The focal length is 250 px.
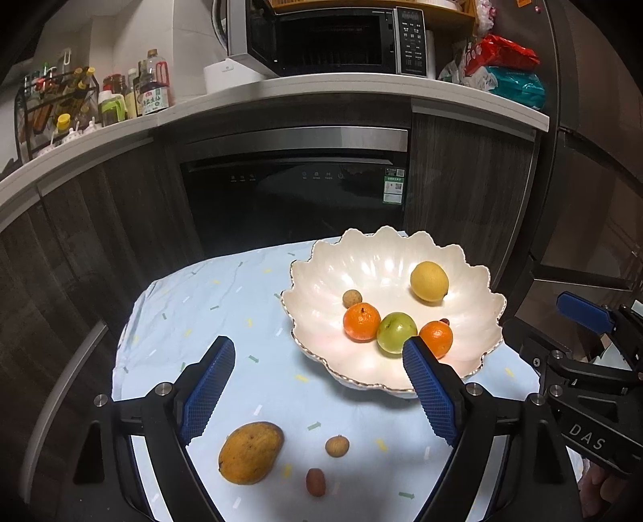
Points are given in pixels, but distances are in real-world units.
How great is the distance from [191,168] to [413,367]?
0.684m

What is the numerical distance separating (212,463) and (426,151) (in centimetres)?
61.8

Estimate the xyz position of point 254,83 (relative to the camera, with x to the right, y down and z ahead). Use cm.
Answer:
(-13.0, -38.8, 38.3)

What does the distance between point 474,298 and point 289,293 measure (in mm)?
254

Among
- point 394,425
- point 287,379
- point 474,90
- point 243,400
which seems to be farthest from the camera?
point 474,90

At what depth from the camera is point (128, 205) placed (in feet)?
1.491

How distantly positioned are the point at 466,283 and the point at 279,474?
0.342 metres

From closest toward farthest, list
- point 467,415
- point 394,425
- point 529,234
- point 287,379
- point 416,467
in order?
point 467,415 → point 416,467 → point 394,425 → point 287,379 → point 529,234

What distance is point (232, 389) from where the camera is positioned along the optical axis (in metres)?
0.253

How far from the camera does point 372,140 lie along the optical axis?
452 mm

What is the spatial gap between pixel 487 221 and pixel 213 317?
623 mm

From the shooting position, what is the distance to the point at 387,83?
13.62 inches

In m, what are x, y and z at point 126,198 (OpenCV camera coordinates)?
(-0.462, -0.179, 0.444)

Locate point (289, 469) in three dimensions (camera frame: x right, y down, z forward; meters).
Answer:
(-0.028, 0.188, 0.181)

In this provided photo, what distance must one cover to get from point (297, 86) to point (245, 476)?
1.920 feet

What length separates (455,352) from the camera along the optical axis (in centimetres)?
25.9

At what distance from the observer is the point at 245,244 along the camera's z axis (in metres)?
0.691

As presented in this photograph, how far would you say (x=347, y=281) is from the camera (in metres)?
0.373

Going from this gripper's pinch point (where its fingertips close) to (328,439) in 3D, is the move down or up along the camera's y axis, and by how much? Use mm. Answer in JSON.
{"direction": "down", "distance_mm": 124}

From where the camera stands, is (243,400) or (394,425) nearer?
(394,425)

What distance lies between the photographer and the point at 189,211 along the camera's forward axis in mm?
649

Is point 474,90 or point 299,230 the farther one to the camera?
point 299,230

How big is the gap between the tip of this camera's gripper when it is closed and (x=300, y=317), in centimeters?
15.8

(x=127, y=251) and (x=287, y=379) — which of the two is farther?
(x=127, y=251)

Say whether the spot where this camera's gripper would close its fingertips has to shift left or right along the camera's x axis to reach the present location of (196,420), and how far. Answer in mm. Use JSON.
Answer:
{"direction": "left", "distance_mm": 42}

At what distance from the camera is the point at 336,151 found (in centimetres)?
48.6

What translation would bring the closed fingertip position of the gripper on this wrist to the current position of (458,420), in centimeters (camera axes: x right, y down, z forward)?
(4.4, 1.2, -7.2)
